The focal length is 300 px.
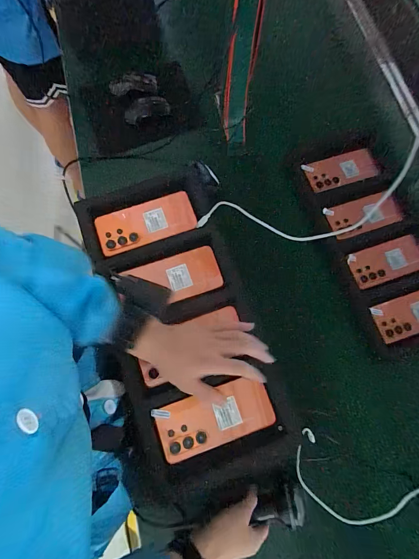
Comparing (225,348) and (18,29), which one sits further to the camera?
(18,29)

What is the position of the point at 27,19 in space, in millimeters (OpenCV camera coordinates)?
(-452, -645, 756)

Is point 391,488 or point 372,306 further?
point 372,306

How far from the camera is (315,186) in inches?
26.24

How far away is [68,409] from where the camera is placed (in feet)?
0.945

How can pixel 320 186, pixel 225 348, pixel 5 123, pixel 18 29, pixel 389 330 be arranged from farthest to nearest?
pixel 5 123 → pixel 18 29 → pixel 320 186 → pixel 389 330 → pixel 225 348

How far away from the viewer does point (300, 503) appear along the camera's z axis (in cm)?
45.5

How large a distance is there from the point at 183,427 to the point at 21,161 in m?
2.027

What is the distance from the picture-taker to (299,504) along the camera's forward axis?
455 mm

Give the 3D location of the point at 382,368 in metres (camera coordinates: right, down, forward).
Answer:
(0.314, 0.160, 0.543)

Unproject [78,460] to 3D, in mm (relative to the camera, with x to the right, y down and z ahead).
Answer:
(-129, 178, 296)

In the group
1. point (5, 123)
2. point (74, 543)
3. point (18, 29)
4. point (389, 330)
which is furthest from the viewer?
point (5, 123)

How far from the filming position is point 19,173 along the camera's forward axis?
1.871 m

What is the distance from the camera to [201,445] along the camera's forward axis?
1.421ft

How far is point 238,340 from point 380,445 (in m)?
0.303

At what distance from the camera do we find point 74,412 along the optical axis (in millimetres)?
299

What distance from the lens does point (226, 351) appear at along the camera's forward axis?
390 millimetres

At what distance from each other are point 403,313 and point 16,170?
84.57 inches

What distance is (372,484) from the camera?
0.443 metres

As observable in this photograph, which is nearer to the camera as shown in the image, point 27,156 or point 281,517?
point 281,517

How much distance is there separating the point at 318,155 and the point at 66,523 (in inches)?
29.15

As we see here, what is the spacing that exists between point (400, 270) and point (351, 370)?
241mm

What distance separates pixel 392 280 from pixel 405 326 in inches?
3.67
